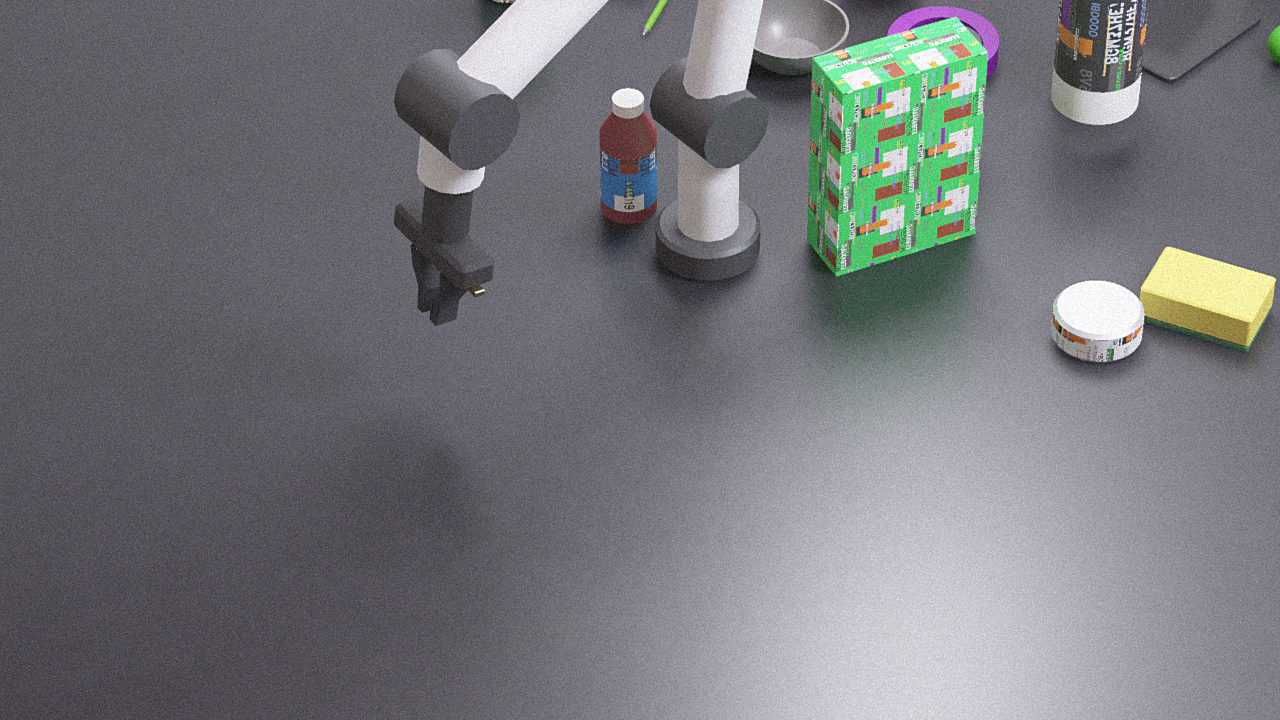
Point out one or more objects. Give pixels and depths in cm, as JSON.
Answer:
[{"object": "box", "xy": [895, 145], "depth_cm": 355.7}, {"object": "phone", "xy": [1193, 36], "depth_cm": 390.7}]

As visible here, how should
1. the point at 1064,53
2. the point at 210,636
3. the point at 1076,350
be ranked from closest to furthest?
the point at 210,636, the point at 1076,350, the point at 1064,53

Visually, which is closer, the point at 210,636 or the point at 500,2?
the point at 210,636

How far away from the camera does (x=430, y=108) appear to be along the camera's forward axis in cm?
329.5

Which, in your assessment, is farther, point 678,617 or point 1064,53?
point 1064,53

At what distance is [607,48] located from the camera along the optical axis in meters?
3.910

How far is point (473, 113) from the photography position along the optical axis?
3.281 metres

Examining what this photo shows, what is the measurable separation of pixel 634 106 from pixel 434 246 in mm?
320

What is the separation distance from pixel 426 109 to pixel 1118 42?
0.801 m

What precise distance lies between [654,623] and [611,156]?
56.1cm

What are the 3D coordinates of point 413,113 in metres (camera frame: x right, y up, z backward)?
(-0.198, 0.215, -3.314)

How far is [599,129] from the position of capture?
3807 millimetres

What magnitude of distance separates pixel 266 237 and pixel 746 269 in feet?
1.535

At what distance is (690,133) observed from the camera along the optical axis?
3520mm

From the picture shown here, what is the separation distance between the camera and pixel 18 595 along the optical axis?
3.309 m

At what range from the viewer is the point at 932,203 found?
362.6 cm

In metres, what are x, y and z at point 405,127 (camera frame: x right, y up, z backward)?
(-0.236, 0.234, -3.811)

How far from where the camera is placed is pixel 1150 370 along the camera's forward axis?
3.526 meters
